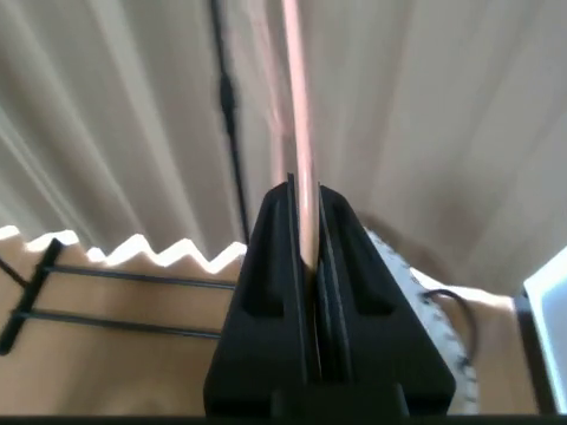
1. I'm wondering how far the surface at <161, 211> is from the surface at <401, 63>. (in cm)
75 cm
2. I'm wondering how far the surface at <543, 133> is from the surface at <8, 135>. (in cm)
119 cm
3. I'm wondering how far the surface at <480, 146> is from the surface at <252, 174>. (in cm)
54 cm
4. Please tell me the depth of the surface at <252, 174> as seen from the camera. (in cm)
100 cm
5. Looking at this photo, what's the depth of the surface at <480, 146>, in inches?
34 in
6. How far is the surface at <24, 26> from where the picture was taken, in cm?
68 cm
